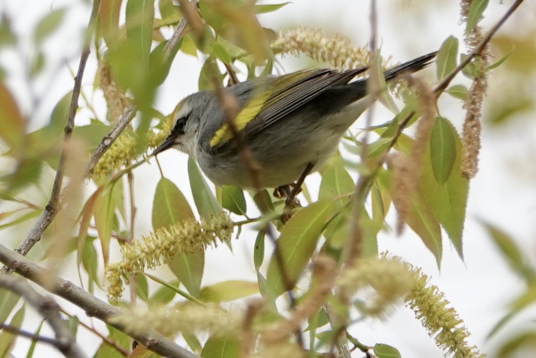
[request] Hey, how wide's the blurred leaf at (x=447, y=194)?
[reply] 19 mm
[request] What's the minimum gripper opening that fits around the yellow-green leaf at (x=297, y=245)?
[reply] 16 mm
